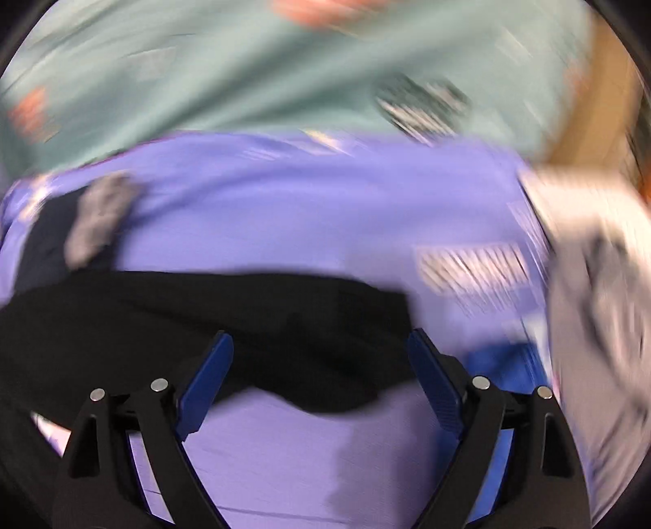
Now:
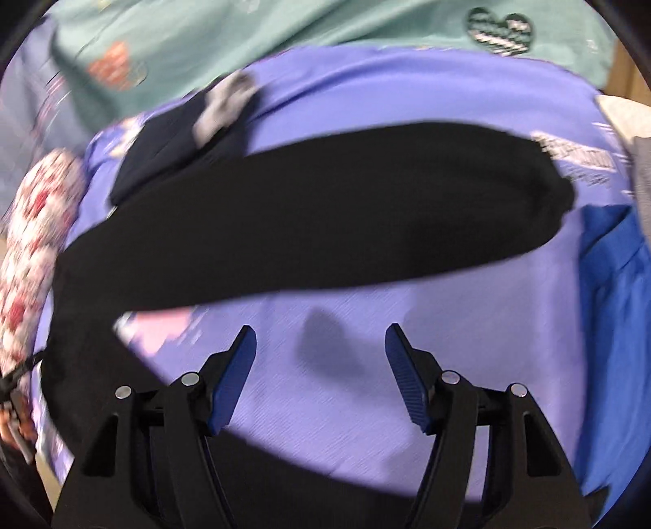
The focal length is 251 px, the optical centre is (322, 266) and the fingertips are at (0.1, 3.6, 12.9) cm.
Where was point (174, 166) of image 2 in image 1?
[57, 284]
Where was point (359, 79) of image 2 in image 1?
[243, 187]
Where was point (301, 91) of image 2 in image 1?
[181, 197]
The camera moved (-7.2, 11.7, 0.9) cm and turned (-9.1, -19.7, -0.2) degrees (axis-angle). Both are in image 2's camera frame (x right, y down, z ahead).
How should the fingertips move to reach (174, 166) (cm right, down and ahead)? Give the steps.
Same point in image 1: (57, 284)
Lens distortion: too large to triangulate
Depth ~ 22.6 cm
Right of the camera ~ -16.3 cm
Down from the camera ~ -11.0 cm
From the fingertips = (right, down, depth) - fingertips = (-16.3, -11.0, 22.6) - (0.1, 3.6, 12.9) = (-16.4, -14.6, 9.7) cm
Is that point where the fingertips would close? no
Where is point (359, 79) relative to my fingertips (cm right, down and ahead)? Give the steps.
Same point in image 1: (243, 187)
Lens distortion: too large to triangulate
Depth ~ 21.9 cm
Right of the camera ~ 4.0 cm
Down from the camera ~ -20.7 cm
From the fingertips = (right, down, depth) - fingertips = (4.0, -20.7, 21.9) - (0.1, 3.6, 12.9) = (3.9, -24.3, 9.0) cm
Is that point where the fingertips would close? no
